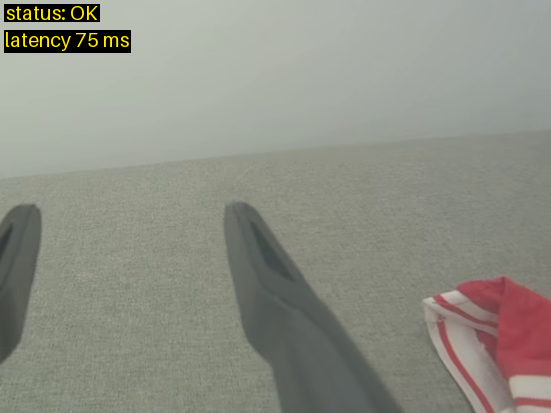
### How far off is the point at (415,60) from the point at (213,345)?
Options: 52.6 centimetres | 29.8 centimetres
52.6 centimetres

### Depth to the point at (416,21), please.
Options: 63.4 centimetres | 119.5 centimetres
63.4 centimetres

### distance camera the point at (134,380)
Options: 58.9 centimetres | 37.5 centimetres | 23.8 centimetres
23.8 centimetres

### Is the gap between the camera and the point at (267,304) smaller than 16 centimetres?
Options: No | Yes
Yes

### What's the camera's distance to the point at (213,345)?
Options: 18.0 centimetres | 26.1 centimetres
26.1 centimetres

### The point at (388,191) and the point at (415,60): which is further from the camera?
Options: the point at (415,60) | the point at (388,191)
the point at (415,60)

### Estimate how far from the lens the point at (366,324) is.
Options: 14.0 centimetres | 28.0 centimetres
28.0 centimetres

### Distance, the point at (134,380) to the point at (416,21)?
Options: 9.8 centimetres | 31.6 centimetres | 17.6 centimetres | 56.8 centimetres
56.8 centimetres

